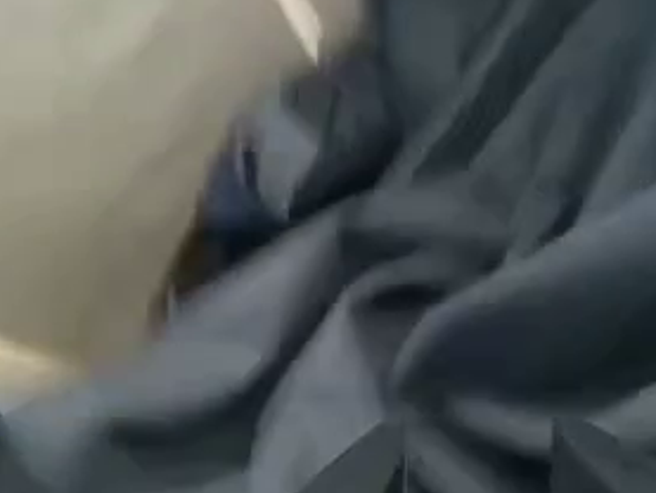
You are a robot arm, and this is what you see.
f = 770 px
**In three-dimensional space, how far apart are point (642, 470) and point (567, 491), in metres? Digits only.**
0.013

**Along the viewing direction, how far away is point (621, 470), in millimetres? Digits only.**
80

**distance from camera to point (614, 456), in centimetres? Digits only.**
8.4

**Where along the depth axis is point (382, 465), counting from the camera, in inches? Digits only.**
3.4

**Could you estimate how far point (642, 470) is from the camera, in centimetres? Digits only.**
8.0

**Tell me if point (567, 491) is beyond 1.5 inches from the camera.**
yes

